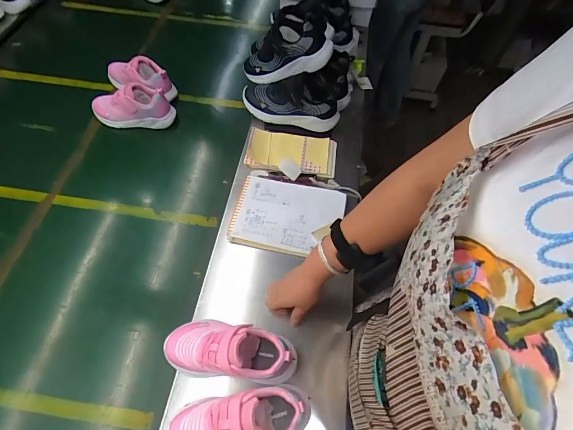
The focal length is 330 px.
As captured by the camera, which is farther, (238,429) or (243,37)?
(243,37)

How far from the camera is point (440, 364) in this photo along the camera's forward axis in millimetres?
196

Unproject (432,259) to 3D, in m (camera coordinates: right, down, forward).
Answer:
(0.093, 0.028, 0.206)

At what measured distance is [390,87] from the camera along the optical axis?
1474 millimetres

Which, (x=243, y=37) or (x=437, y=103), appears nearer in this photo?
(x=243, y=37)

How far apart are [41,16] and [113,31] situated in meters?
0.199

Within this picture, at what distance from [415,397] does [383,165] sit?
1534mm

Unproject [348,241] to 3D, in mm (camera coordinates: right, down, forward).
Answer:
(82, 35, 433)

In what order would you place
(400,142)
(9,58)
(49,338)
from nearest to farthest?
(49,338) < (9,58) < (400,142)

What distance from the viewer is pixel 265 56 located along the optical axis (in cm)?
72.3

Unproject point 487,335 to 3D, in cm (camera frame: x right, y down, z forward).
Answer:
(11.0, 6.6, 17.8)

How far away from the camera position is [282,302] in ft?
1.681

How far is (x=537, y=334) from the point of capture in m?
0.163

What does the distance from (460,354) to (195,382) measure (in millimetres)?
436

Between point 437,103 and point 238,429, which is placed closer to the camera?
point 238,429

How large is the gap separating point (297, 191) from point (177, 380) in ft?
1.295

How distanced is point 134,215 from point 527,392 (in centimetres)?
68.1

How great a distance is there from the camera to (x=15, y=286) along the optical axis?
0.591m

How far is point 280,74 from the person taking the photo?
727 millimetres

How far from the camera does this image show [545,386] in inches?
6.03

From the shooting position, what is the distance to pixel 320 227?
2.061 feet

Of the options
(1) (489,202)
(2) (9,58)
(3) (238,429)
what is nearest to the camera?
(1) (489,202)

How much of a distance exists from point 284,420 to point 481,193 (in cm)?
41.3
